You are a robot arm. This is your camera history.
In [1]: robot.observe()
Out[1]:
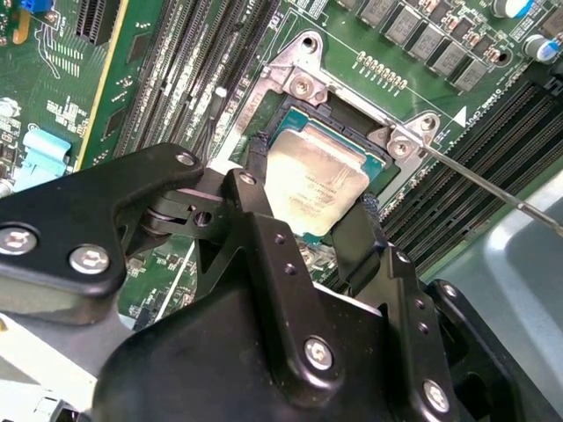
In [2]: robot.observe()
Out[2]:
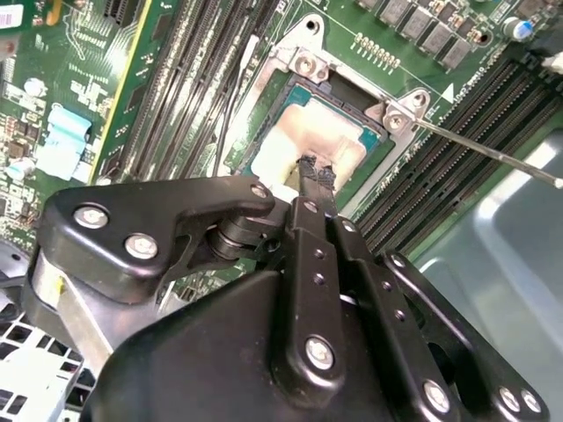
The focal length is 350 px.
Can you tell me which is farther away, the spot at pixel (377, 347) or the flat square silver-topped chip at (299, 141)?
The flat square silver-topped chip at (299, 141).
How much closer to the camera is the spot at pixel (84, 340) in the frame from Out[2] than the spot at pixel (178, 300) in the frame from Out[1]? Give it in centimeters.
14.1 cm.
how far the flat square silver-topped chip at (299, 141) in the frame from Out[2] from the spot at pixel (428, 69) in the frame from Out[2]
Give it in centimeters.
6.2 cm.
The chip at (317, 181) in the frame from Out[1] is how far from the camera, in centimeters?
14.3 cm.
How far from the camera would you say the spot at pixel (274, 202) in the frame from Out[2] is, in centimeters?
11.5 cm.
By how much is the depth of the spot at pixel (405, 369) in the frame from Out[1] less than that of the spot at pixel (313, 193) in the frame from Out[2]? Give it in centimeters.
6.8 cm.
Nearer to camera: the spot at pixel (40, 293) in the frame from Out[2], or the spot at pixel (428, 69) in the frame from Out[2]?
The spot at pixel (40, 293) in the frame from Out[2].
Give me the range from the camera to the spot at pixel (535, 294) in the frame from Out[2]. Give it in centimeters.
13.7 cm.
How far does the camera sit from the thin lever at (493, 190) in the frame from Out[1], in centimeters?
10.3 cm.
